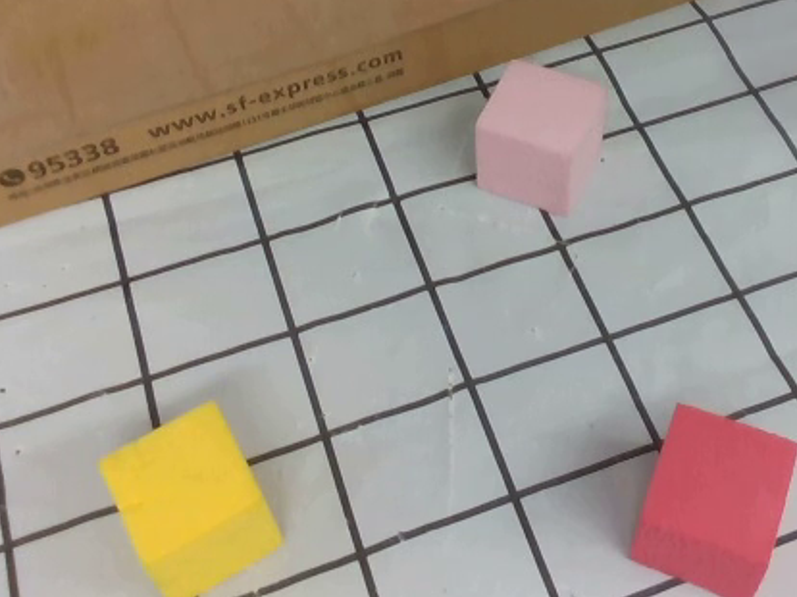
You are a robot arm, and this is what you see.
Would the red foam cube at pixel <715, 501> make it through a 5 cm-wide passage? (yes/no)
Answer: Yes
